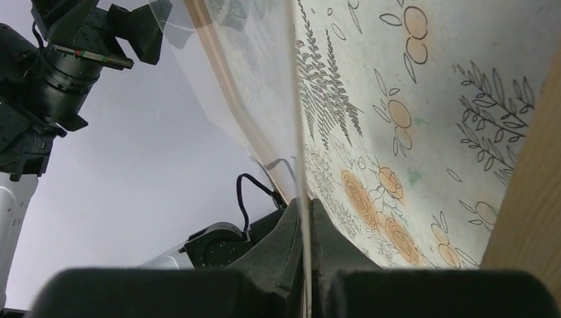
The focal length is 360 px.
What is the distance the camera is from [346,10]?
124mm

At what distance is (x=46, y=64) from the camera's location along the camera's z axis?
1.329ft

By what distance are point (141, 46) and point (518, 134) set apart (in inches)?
16.62

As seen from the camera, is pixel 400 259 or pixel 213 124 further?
pixel 213 124

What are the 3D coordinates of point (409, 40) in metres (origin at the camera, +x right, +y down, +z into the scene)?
(0.037, -0.034, 0.099)

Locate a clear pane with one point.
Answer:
[294,83]

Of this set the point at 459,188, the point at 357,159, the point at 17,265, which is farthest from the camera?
the point at 17,265

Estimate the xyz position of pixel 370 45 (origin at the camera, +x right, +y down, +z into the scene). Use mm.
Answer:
(31, -39, 120)

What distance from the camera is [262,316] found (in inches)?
1.87

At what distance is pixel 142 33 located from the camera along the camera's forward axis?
42.1 cm

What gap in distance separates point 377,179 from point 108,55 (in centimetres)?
35.1

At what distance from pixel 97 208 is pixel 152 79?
0.903 ft

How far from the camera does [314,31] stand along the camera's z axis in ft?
0.523

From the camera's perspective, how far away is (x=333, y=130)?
0.197 m

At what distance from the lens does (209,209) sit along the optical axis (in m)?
0.805

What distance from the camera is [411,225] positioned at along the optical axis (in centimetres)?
15.8

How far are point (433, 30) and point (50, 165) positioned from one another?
71.2 cm

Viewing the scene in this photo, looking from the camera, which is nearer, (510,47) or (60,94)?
(510,47)
